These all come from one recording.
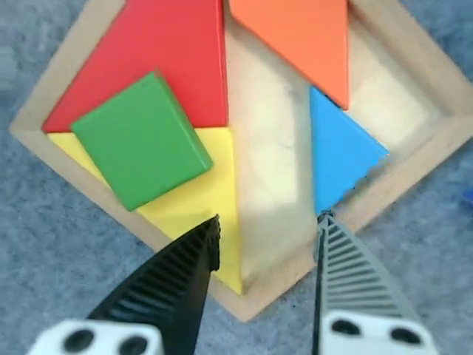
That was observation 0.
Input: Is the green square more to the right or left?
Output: Left.
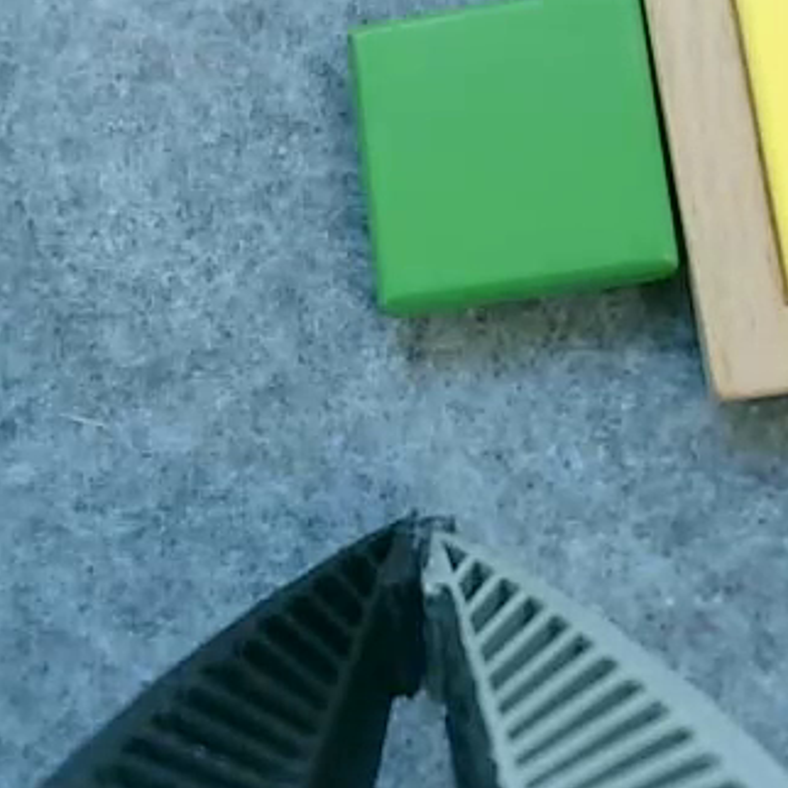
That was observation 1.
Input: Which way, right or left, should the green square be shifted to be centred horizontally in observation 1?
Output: Left.
